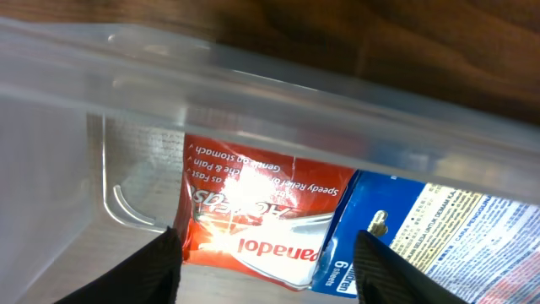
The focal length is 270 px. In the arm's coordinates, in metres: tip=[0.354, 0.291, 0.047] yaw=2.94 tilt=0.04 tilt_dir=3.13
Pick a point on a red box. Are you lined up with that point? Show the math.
Red box: pixel (254, 220)
Going straight down, the gripper lands at: (265, 221)
Offset right in the image ~ -0.005 m
Offset up in the image ~ 0.000 m
Image right, in the arm's axes = (cos(yaw), sin(yaw)) = (cos(2.94), sin(2.94)) = (-0.980, 0.200)
Image up, in the arm's axes = (-sin(yaw), cos(yaw)) = (-0.200, -0.980)
Move = offset right * image right + offset up * image up = -0.005 * (-0.980, 0.200) + 0.000 * (-0.200, -0.980) = (0.005, -0.001) m
Target = tip + move = (0.354, 0.291) + (0.005, -0.001) = (0.359, 0.290) m
Length of the move = sqrt(0.005**2 + (-0.001)**2) = 0.005 m
Lined up (within 0.02 m)? 0.005 < 0.02, so yes
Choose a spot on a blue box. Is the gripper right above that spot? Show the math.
Blue box: pixel (439, 236)
Going straight down, the gripper lands at: (265, 221)
Offset right in the image ~ 0.086 m
Offset up in the image ~ -0.023 m
Image right, in the arm's axes = (cos(yaw), sin(yaw)) = (cos(2.94), sin(2.94)) = (-0.980, 0.200)
Image up, in the arm's axes = (-sin(yaw), cos(yaw)) = (-0.200, -0.980)
Move = offset right * image right + offset up * image up = 0.086 * (-0.980, 0.200) + (-0.023) * (-0.200, -0.980) = (-0.080, 0.040) m
Target = tip + move = (0.354, 0.291) + (-0.080, 0.040) = (0.274, 0.331) m
Length of the move = sqrt((-0.080)**2 + 0.040**2) = 0.089 m
Lined up (within 0.02 m)? 0.089 >= 0.02, so no
